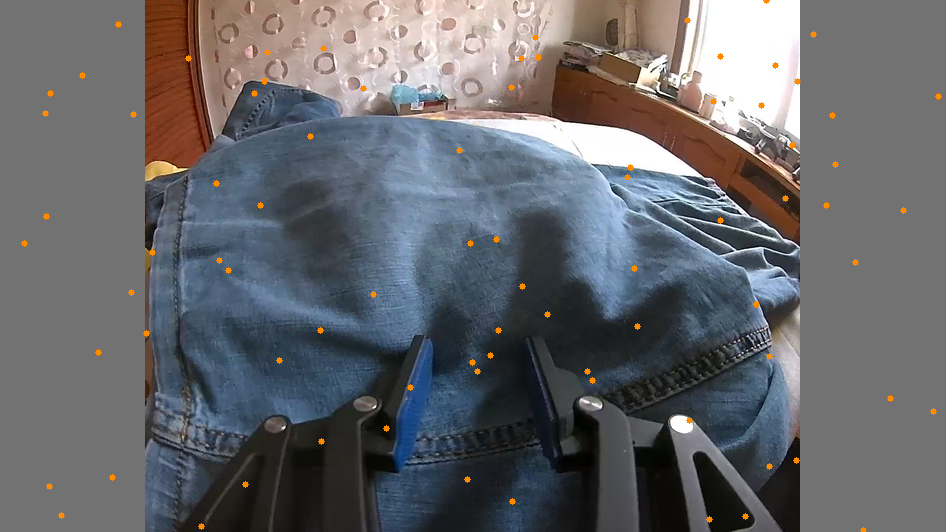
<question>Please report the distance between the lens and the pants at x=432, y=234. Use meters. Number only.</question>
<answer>0.143</answer>
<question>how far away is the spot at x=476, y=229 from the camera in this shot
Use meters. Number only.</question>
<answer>0.151</answer>
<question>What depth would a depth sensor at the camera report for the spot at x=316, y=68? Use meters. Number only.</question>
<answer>1.434</answer>
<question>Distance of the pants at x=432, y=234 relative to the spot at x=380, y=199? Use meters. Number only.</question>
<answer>0.030</answer>
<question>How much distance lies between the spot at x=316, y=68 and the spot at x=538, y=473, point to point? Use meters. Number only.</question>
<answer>2.100</answer>
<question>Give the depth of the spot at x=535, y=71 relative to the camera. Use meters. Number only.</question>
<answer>1.858</answer>
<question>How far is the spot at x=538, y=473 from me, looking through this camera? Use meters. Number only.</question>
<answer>0.087</answer>
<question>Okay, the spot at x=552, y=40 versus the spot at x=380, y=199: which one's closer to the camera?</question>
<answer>spot at x=380, y=199</answer>
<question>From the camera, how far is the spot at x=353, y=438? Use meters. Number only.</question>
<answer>0.061</answer>
